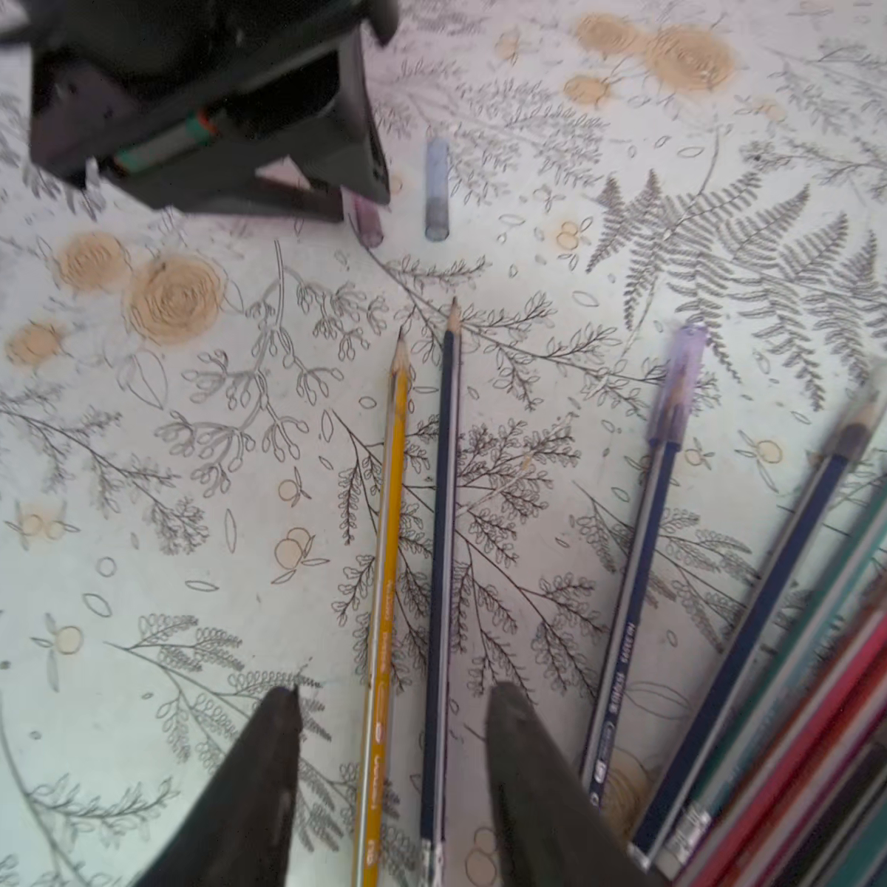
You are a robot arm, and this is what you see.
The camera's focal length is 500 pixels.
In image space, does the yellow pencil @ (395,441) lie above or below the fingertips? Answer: above
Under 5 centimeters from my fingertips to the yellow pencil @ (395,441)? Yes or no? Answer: no
